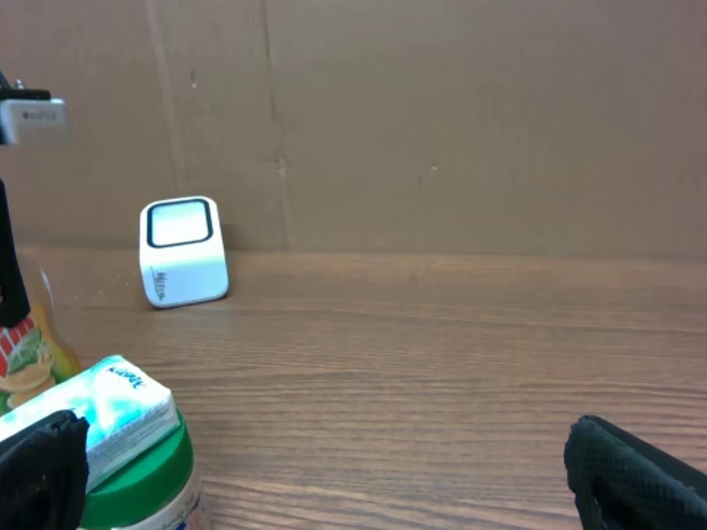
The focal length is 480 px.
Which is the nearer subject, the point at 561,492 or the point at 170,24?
the point at 561,492

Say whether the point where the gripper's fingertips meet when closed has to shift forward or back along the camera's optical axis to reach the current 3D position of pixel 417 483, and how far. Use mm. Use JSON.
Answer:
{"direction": "forward", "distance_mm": 213}

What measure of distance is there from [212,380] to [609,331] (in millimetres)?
368

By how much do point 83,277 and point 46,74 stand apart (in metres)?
0.271

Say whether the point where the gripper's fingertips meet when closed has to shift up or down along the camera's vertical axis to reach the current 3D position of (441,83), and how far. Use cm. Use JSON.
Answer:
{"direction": "up", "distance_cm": 24.2}

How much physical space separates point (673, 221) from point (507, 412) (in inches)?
14.78

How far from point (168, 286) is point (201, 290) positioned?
0.113 ft

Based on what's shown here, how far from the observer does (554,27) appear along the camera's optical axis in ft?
1.661

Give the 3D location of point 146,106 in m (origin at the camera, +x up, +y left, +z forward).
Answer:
(0.205, 0.268, 0.607)

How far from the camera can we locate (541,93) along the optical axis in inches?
21.09

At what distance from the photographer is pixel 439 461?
0.324 m

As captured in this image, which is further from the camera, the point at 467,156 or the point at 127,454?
the point at 467,156

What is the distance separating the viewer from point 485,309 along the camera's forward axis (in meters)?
0.501

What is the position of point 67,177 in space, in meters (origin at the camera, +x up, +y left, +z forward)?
(0.126, 0.410, 0.667)

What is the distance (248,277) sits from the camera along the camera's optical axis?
58.9cm

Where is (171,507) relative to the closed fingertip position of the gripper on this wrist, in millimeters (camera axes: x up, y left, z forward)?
(-85, 86, 136)

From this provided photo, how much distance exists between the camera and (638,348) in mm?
432

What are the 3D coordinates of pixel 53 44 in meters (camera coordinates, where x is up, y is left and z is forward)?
(0.281, 0.382, 0.590)

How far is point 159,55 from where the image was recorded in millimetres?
576

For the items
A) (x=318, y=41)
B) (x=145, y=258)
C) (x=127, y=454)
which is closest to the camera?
(x=127, y=454)

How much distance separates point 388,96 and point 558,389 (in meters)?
0.366

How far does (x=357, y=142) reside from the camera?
588mm

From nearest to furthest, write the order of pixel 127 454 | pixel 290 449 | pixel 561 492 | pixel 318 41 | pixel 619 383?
pixel 127 454 → pixel 561 492 → pixel 290 449 → pixel 619 383 → pixel 318 41

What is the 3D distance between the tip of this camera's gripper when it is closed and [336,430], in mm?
271

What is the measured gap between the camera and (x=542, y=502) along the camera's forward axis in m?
0.293

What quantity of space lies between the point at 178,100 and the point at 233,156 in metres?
0.096

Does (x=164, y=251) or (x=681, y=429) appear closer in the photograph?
(x=681, y=429)
